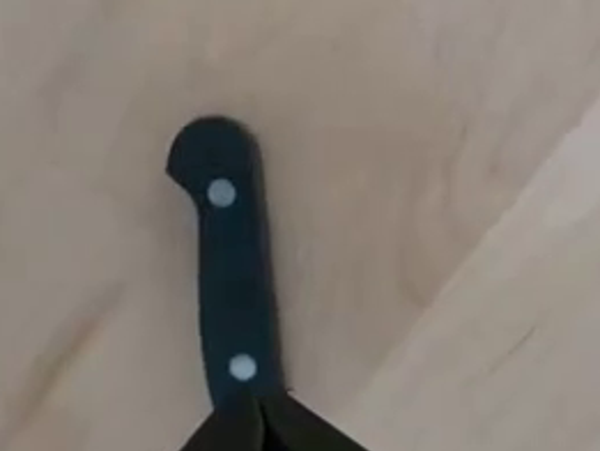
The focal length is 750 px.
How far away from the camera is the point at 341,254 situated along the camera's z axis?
0.173 meters

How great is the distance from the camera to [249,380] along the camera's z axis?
166mm

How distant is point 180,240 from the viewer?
0.175 metres

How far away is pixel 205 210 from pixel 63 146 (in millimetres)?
41

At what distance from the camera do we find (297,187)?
0.565 feet

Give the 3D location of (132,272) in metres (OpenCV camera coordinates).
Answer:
(-0.041, 0.011, 0.176)

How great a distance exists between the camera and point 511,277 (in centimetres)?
17.1

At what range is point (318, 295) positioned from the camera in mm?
174

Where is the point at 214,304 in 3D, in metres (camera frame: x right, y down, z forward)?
(-0.019, 0.018, 0.164)

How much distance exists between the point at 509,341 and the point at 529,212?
0.094 ft

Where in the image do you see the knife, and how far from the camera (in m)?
(224, 254), 0.164 m

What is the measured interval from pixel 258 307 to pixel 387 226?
0.034 meters

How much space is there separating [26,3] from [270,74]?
6.1 cm

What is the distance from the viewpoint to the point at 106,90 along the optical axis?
0.173m

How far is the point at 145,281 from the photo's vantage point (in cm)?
17.6
